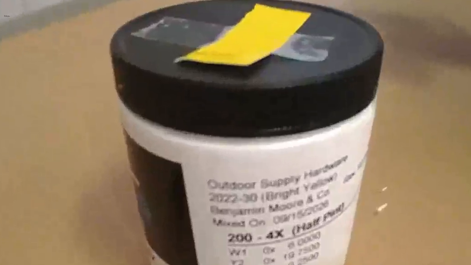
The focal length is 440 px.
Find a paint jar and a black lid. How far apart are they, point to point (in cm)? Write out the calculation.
Paint jar: at (247, 160), depth ≈ 10.0 cm
Black lid: at (271, 97), depth ≈ 9.2 cm
Difference in the image plane ≈ 1.4 cm
Depth difference = 10.0 - 9.2 = 0.8 cm
Distance = sqrt(difference in the image plane^2 + depth difference^2) = sqrt(1.4^2 + 0.8^2) = 1.6 cm
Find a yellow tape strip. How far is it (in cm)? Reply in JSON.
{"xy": [263, 31], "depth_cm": 11.4}
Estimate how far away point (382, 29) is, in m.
0.36
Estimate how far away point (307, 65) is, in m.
0.10
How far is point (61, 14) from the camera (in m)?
0.39
